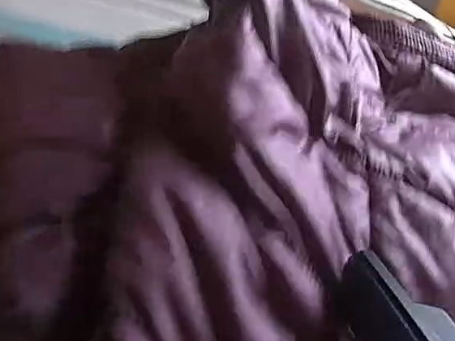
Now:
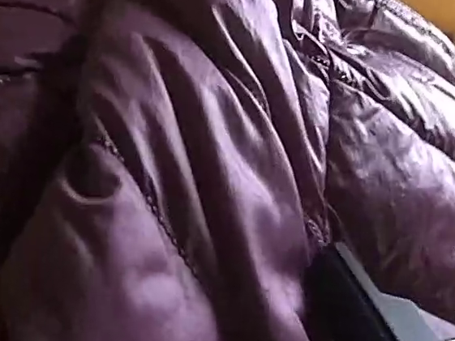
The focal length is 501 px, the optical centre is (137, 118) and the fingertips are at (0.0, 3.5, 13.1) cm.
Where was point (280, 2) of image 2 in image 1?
[312, 104]
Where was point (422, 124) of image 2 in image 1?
out of view
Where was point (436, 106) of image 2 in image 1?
out of view
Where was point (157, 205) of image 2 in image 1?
out of view
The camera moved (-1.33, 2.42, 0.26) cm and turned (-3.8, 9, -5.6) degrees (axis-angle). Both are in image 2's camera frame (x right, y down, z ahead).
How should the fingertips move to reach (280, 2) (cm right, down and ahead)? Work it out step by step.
In image 1: (312, 104)
Lens distortion: too large to triangulate
Depth: about 15.9 cm
Right of the camera: about 4.7 cm
Down from the camera: about -3.9 cm
From the fingertips = (right, down, depth) - fingertips = (4.7, -3.9, 15.9) - (0.0, 3.5, 13.1) = (4.7, -7.4, 2.8) cm
Would closing now pinch that exact spot? no
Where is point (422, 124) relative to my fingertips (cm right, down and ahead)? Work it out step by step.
In image 1: out of view, so can't triangulate
Depth: about 15.5 cm
Right of the camera: about 10.0 cm
Down from the camera: about 0.2 cm
From the fingertips = (right, down, depth) - fingertips = (10.0, 0.2, 15.5) - (0.0, 3.5, 13.1) = (10.0, -3.3, 2.4) cm
Would closing now pinch that exact spot? no
